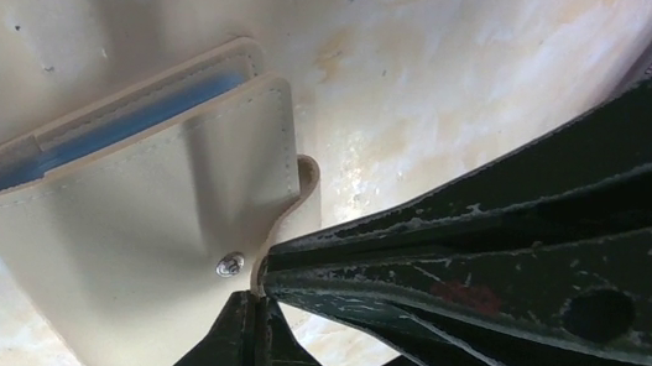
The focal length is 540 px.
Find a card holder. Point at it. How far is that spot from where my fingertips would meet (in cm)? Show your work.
Where the fingertips would meet: pixel (252, 310), depth ~ 14.9 cm
Card holder: pixel (161, 182), depth ~ 12.3 cm
Forward = object depth - fingertip depth = 12.3 - 14.9 = -2.6 cm
Right of the fingertips ~ -2.1 cm
Down from the fingertips ~ -3.3 cm
Straight-line distance = sqrt(forward**2 + right**2 + down**2) = sqrt((-2.6)**2 + (-2.1)**2 + (-3.3)**2) = 4.7 cm
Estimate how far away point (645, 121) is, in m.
0.076
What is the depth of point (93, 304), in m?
0.139
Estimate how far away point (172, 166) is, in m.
0.122
